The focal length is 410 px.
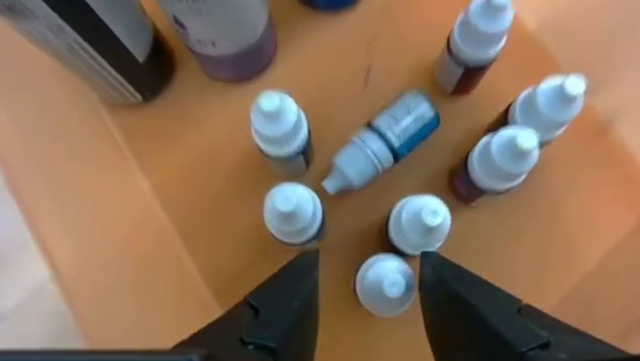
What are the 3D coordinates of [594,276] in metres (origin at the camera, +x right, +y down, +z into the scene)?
(0.103, 0.036, 0.144)

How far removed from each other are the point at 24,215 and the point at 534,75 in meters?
0.210

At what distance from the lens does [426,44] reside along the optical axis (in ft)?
0.555

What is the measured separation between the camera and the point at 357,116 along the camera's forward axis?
0.533 ft

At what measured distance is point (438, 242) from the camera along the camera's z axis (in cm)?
11.4

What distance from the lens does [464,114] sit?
16.1cm

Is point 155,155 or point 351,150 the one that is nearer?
point 351,150

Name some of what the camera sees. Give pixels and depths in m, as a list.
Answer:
- orange tray [162,242]: 0.154 m

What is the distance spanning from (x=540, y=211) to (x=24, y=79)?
214 mm

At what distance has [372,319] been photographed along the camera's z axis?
0.144 meters

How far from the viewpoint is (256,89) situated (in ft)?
0.549

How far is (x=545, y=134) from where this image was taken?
0.403ft

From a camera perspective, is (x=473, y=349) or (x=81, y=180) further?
(x=81, y=180)

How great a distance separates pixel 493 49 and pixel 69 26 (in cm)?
12.7

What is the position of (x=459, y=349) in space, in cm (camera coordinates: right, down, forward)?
(2.8, 3.4, 7.8)

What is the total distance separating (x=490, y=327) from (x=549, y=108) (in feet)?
0.256

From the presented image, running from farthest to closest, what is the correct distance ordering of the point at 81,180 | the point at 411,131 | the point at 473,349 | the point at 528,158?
the point at 81,180 → the point at 411,131 → the point at 528,158 → the point at 473,349

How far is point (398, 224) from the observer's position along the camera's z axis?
0.380 ft
